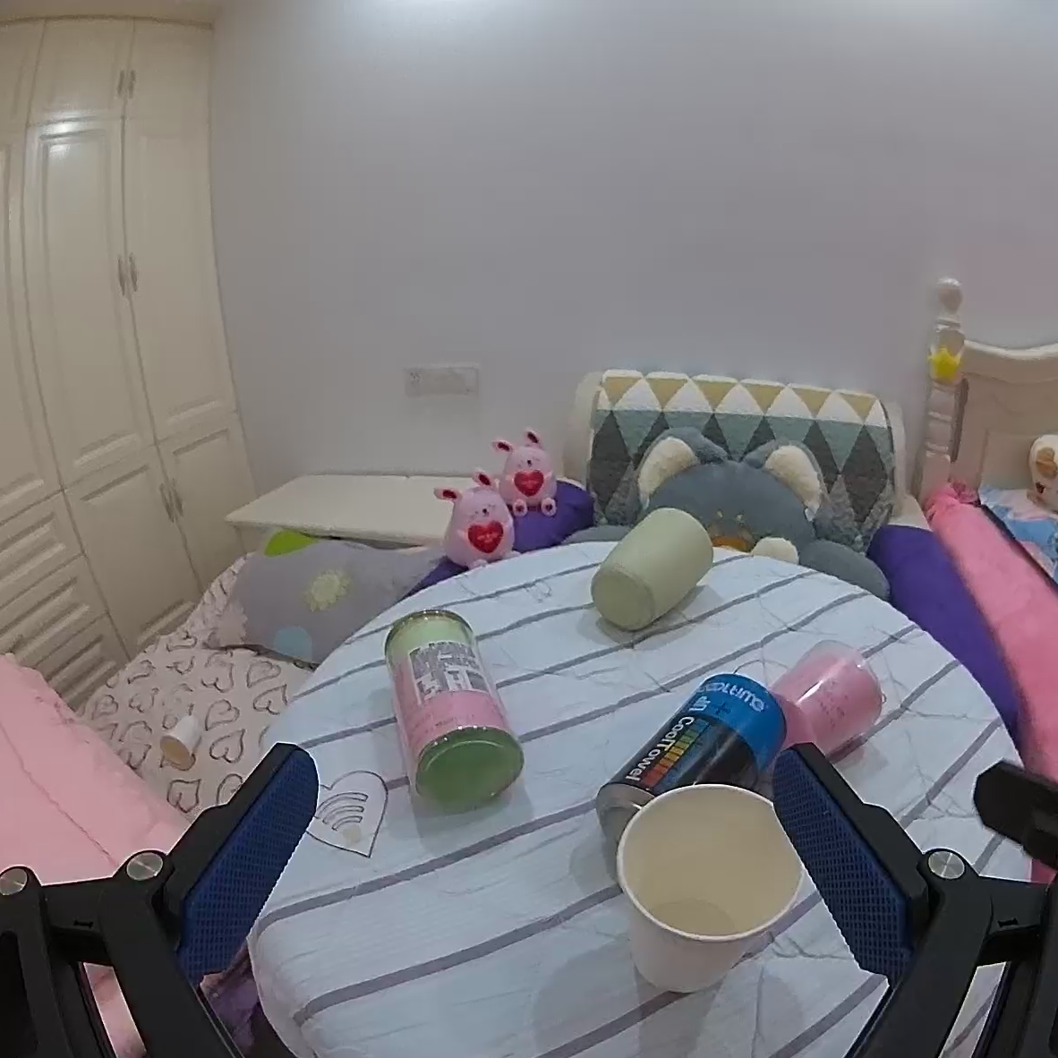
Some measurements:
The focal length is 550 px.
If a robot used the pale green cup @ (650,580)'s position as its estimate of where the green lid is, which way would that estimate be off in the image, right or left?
Right
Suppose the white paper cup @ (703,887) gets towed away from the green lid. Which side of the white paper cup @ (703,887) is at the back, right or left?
Left
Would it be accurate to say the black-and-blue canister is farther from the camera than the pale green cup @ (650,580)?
No
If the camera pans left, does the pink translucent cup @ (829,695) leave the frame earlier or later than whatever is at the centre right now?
Earlier
